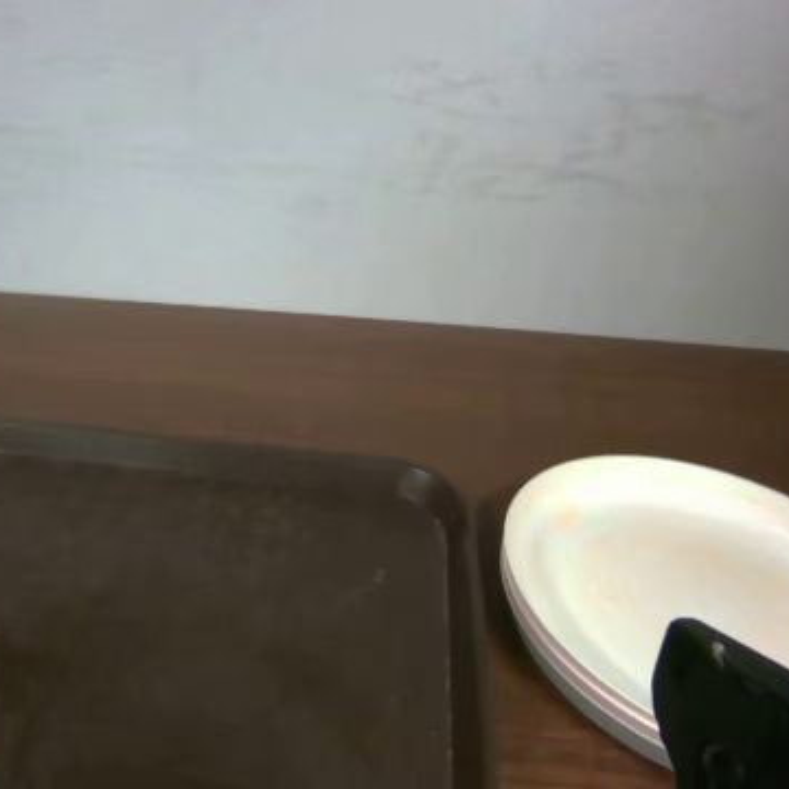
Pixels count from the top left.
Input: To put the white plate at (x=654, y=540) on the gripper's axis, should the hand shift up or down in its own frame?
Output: Down.
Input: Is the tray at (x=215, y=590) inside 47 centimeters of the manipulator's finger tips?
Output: Yep.
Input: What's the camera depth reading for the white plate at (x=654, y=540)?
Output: Approx. 36.5 centimeters.
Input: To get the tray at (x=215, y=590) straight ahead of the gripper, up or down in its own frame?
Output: Down.
